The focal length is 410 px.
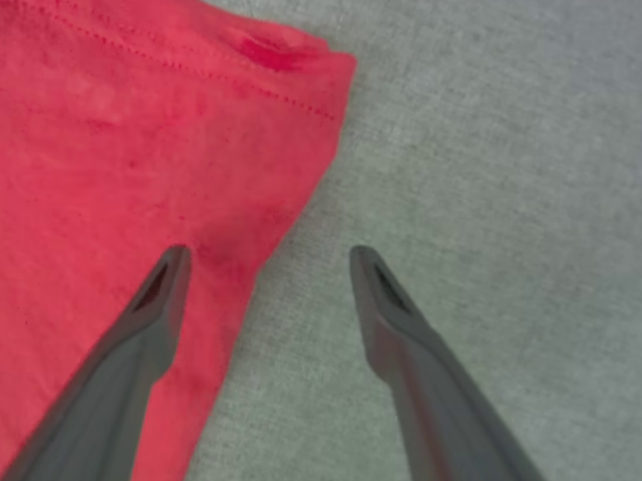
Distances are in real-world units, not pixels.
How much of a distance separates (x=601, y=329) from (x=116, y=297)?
0.16 metres

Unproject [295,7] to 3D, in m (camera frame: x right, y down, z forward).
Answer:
(-0.007, -0.069, 0.117)

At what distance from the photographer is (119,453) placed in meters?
0.06

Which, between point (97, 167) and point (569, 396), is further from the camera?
point (569, 396)

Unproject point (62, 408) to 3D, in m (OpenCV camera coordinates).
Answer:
(-0.041, 0.027, 0.058)

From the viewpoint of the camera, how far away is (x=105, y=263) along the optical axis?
113 mm

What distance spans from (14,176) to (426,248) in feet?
0.42

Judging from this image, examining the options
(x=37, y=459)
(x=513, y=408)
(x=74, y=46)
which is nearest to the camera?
(x=37, y=459)

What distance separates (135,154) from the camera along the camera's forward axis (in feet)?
0.36

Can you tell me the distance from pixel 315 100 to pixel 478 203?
6.1cm

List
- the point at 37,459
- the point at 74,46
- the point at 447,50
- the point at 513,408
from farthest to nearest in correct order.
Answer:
the point at 513,408, the point at 447,50, the point at 74,46, the point at 37,459

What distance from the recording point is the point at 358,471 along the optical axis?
0.463 ft

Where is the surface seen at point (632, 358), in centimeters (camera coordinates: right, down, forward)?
(11.0, 4.2, 15.6)

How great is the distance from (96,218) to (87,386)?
0.06 metres

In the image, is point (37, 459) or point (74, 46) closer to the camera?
point (37, 459)

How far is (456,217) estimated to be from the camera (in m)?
0.13

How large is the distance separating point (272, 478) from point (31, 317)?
3.75 inches

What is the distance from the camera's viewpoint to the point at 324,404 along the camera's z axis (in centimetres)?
13.4

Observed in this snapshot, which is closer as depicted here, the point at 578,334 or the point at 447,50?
the point at 447,50

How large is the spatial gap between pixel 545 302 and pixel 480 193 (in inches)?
1.74

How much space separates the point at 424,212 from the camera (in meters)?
0.13

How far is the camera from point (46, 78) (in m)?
0.10

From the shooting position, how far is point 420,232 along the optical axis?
0.13 meters
